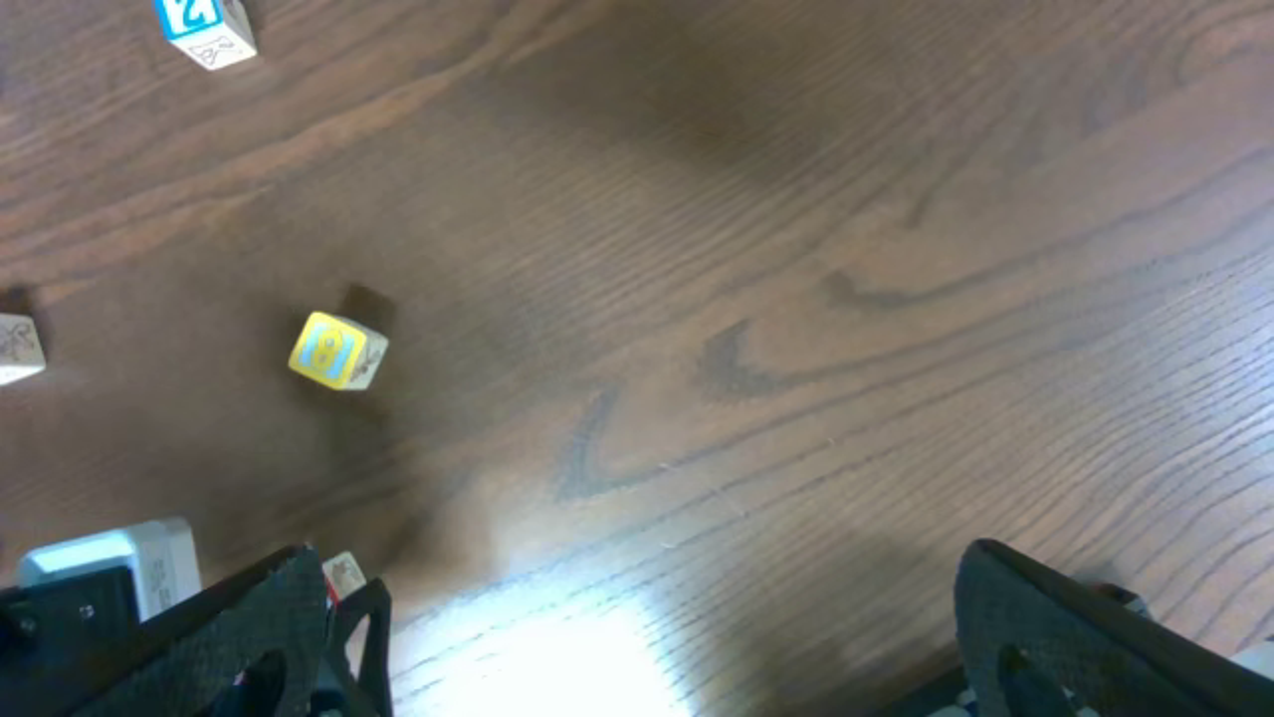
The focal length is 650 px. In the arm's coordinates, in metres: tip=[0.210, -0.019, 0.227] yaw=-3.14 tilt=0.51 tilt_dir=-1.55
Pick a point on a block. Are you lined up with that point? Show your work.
Block: pixel (339, 351)
Spot straight below the gripper: (638, 461)
Error right in the picture: about -0.143 m
Error up in the picture: about 0.053 m
Picture right, in the arm's axes = (cos(yaw), sin(yaw)) = (cos(-3.14), sin(-3.14)) = (-1.000, -0.002)
Picture up, in the arm's axes = (-sin(yaw), cos(yaw)) = (0.002, -1.000)
Move = error right * picture right + error up * picture up = -0.143 * (-1.000, -0.002) + 0.053 * (0.002, -1.000) = (0.143, -0.053) m
Target = tip + move = (0.210, -0.019) + (0.143, -0.053) = (0.353, -0.072) m
Distance to move = sqrt(0.143^2 + (-0.053)^2) = 0.153 m
Lined up (within 0.02 m)? 0.153 >= 0.02, so no
